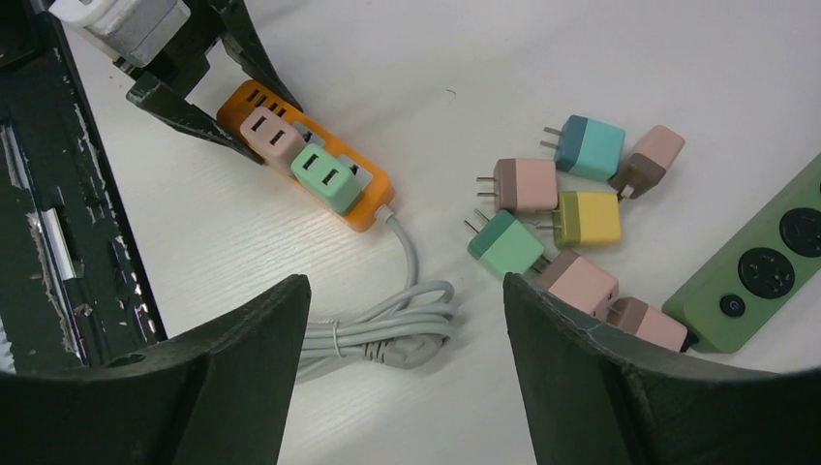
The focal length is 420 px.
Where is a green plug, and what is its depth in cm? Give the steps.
Location: (320, 171)
Edges: (298, 155), (357, 202)
Size in the image = √((357 − 298)² + (202 − 155)²) = 75 px
Physical size ≈ 5.1 cm
Distance from the camera = focal length × physical size ÷ size in the image = 420 × 5.1 ÷ 75 = 28.6 cm
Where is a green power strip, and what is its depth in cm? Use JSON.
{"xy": [747, 280], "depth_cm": 29.3}
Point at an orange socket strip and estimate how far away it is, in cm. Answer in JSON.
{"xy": [252, 96], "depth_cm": 35.2}
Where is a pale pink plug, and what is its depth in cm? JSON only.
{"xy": [574, 280], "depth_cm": 29.9}
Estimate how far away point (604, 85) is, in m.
0.367
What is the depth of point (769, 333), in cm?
31.4
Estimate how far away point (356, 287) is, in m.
0.339
